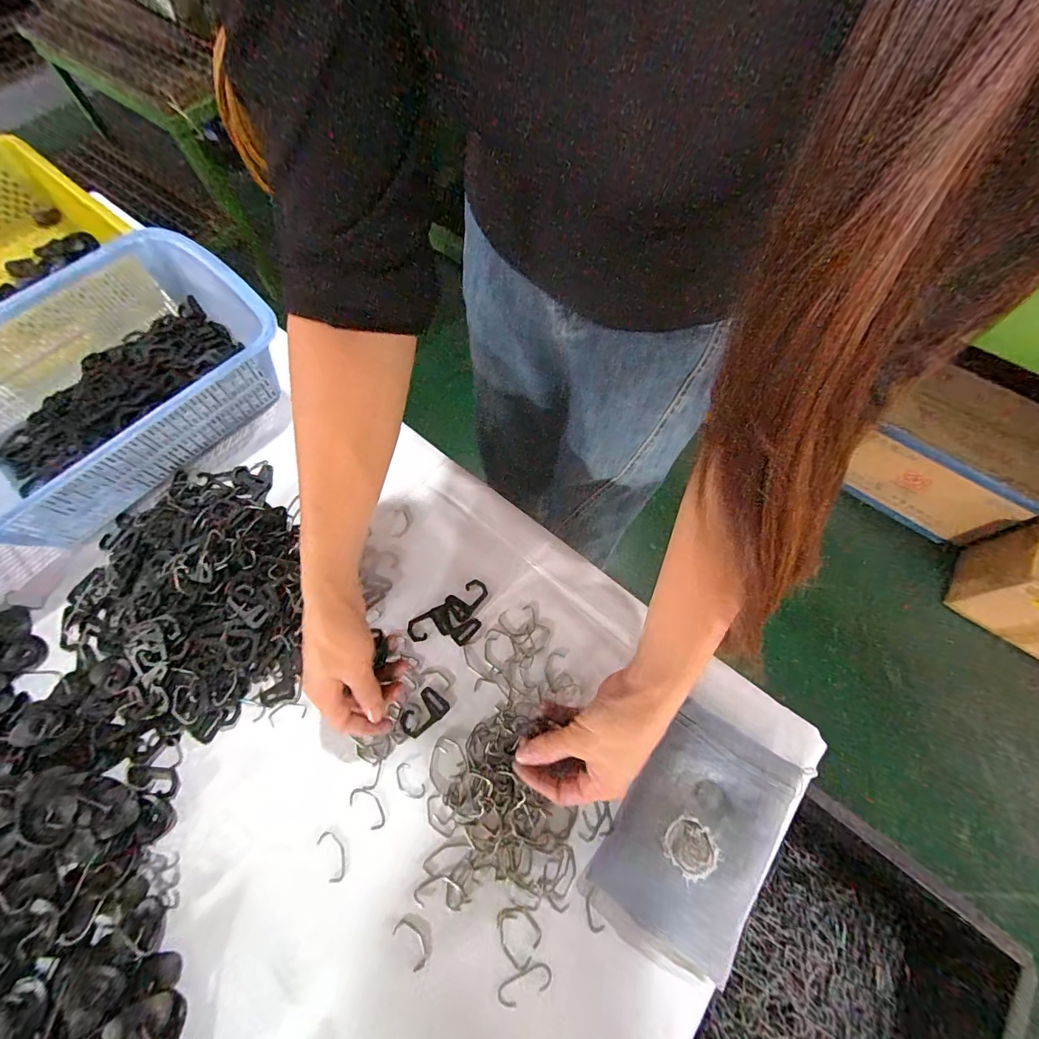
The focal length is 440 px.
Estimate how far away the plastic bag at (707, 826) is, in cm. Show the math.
Opposite edges: (753, 739), (642, 948)
Real span ~ 19.0 cm
Apparent span = sqrt((753 - 642)**2 + (948 - 739)**2) = 237 px
Distance from the camera = focal length * real span / apparent span = 440 * 19.0 / 237 = 35.3 cm
